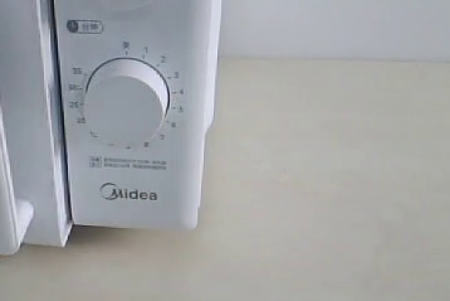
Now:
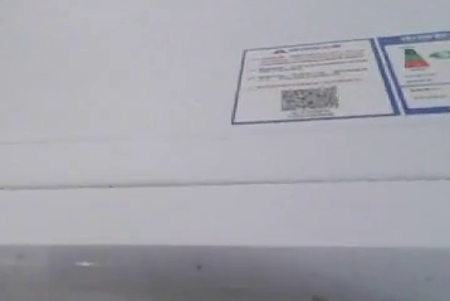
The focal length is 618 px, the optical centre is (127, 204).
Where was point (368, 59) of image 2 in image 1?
out of view
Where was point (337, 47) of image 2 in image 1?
out of view
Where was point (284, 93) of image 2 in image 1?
out of view
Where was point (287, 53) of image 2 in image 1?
out of view
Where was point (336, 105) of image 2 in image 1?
out of view
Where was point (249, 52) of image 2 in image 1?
out of view
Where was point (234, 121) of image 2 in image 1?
out of view
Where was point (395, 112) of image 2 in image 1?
out of view
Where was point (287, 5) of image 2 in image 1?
out of view
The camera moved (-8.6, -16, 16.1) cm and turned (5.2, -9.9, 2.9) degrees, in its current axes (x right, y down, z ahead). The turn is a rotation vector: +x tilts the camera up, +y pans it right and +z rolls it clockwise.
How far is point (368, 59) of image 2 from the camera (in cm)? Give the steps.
Match in image 1: out of view, so can't triangulate
Estimated depth: about 21.1 cm
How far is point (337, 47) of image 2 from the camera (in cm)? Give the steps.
Match in image 1: out of view, so can't triangulate
Estimated depth: about 22.7 cm
